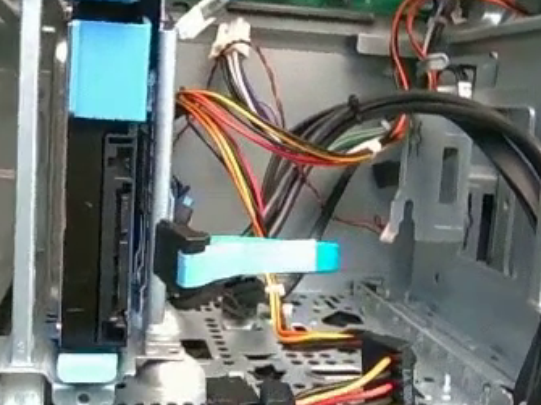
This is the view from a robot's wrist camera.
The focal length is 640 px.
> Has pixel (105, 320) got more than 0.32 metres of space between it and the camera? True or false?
False
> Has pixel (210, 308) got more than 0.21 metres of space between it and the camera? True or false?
True
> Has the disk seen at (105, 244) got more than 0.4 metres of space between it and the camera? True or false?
False
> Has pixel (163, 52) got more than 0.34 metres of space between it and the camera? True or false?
False
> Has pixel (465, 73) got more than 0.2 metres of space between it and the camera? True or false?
True
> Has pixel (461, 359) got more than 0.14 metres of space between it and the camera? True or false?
True
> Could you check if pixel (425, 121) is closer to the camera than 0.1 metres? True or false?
False
